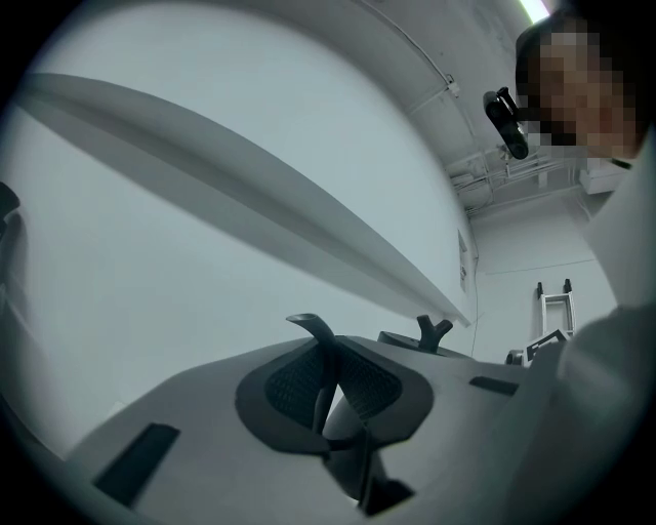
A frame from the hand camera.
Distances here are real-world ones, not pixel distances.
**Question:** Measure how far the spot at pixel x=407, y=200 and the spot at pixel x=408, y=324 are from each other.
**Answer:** Best guess: 64.2 cm.

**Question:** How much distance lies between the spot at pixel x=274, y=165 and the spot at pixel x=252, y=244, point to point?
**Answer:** ~20.6 cm

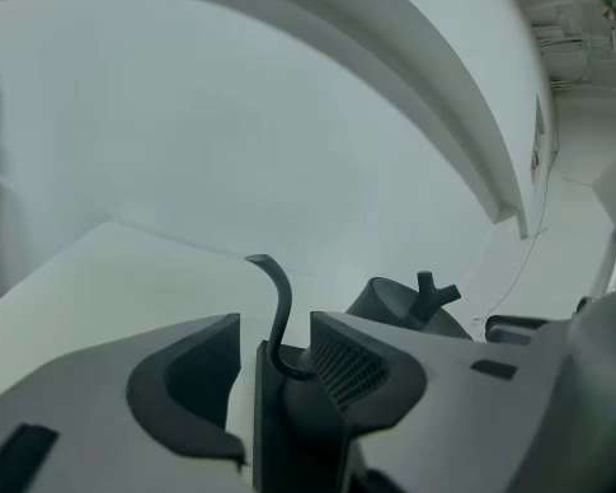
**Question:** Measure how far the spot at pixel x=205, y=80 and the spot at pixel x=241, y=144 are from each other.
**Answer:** Best guess: 16.0 cm.

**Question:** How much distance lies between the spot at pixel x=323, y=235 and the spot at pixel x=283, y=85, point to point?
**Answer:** ~39.0 cm

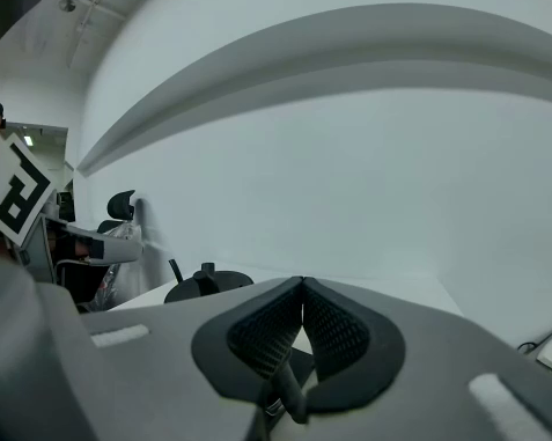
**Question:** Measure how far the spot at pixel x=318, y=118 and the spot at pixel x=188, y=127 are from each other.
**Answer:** Best guess: 58.0 cm.

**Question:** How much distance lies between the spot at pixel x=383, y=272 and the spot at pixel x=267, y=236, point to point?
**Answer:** ~38.1 cm

